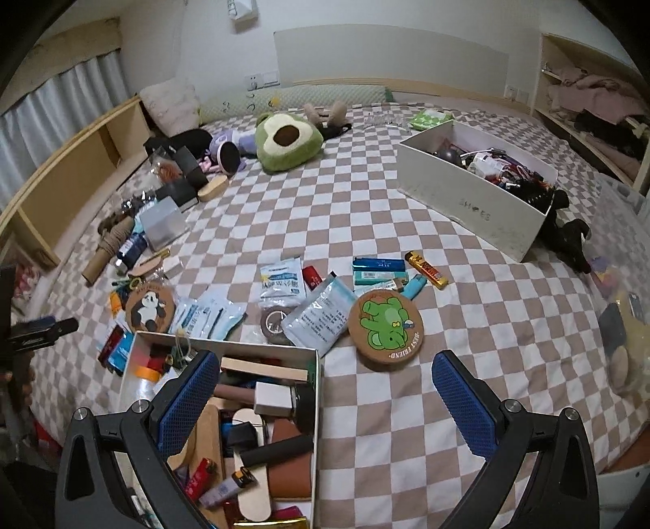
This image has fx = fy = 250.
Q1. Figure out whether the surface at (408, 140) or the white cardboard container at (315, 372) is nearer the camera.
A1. the white cardboard container at (315, 372)

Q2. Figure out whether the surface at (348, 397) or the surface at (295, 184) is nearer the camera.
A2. the surface at (348, 397)

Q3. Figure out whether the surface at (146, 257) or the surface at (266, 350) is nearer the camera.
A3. the surface at (266, 350)

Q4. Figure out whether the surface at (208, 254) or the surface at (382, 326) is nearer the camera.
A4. the surface at (382, 326)

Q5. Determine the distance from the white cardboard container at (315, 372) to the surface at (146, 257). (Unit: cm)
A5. ~46.4 cm

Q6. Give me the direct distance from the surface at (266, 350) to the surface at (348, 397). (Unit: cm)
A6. ~10.8 cm

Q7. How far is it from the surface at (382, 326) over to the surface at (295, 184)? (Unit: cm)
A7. ~40.3 cm

